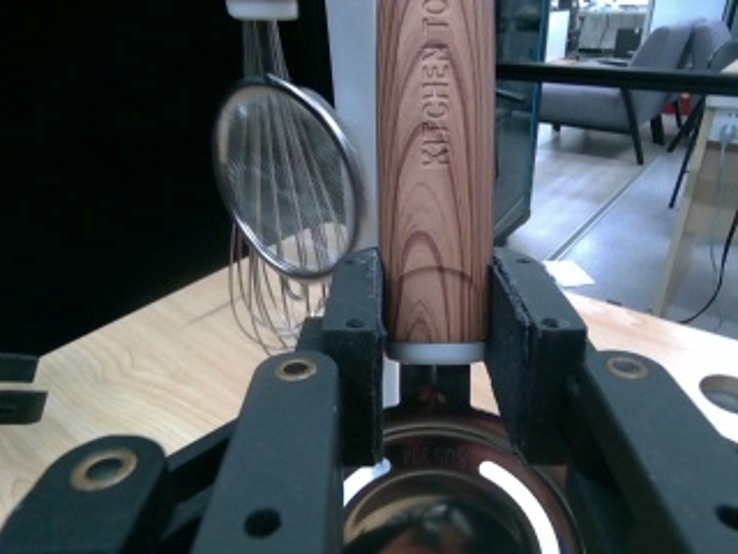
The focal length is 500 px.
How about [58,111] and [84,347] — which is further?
[58,111]

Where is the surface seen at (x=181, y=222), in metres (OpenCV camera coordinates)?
(-0.469, -0.137, 1.294)

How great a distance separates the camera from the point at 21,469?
0.39 meters

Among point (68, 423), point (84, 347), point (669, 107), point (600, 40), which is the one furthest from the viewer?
point (600, 40)

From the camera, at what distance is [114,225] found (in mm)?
1170

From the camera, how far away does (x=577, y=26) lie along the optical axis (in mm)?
4336

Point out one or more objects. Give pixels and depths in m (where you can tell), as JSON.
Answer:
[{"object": "hanging strainer", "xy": [287, 192]}, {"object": "wooden-handled utensil", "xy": [437, 174], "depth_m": 0.095}]

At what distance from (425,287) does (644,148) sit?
358.3cm

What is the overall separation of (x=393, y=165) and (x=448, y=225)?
0.02 metres

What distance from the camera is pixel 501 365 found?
0.286 feet

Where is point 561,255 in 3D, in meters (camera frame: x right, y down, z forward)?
(0.779, -0.089, 1.972)

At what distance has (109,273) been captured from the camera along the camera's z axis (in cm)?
119.6

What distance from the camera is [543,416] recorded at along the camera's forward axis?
3.02 inches

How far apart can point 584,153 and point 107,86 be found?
2827 millimetres

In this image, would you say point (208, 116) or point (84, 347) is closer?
point (84, 347)

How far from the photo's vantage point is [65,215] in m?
1.09

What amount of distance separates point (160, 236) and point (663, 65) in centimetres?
287.1

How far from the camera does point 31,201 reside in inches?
40.68
